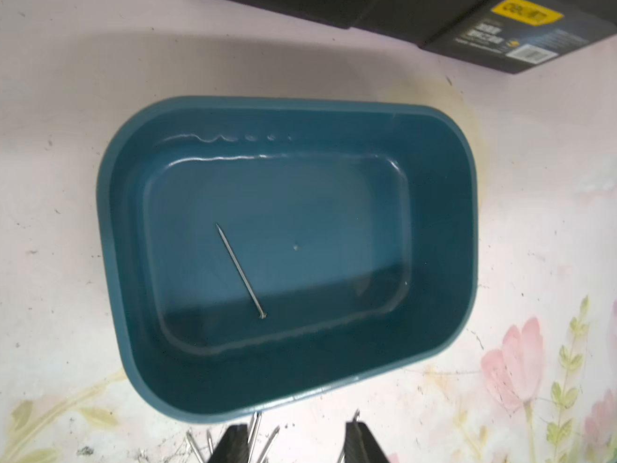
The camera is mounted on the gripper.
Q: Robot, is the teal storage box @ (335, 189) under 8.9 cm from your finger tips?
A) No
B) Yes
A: A
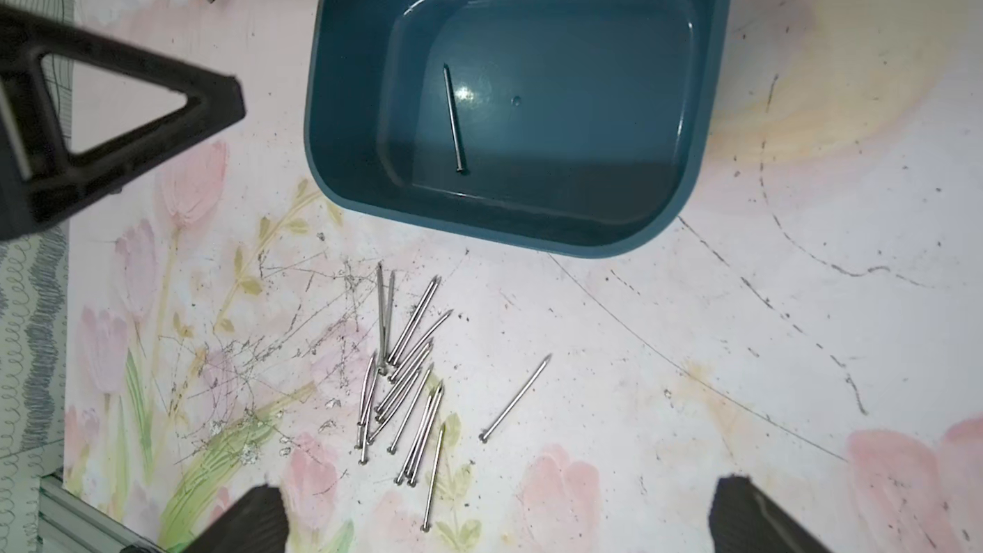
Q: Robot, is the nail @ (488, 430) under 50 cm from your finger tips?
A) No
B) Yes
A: B
